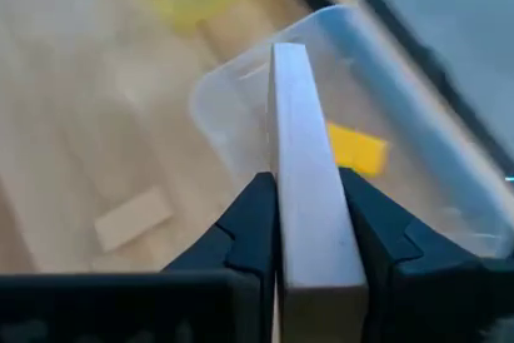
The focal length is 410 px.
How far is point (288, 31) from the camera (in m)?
0.370
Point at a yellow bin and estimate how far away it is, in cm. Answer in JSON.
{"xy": [186, 4], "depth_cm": 35.0}
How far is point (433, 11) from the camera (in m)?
1.141
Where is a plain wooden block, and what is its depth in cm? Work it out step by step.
Pixel: (145, 210)
Endpoints: (99, 238), (166, 199)
Size in the image = √((166 − 99)² + (238 − 199)²) = 78 px
Physical size ≈ 6.3 cm
Depth = focal length × physical size ÷ size in the image = 410 × 6.3 ÷ 78 = 33.1 cm
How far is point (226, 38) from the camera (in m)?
0.386
